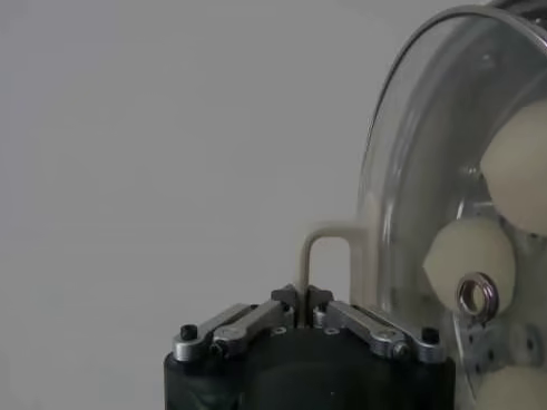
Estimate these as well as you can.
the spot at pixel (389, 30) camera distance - 51 centimeters.
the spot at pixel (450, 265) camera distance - 26 centimeters.
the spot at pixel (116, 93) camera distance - 49 centimeters.
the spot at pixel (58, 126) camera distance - 49 centimeters.
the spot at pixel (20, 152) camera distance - 49 centimeters.
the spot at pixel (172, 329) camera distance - 48 centimeters.
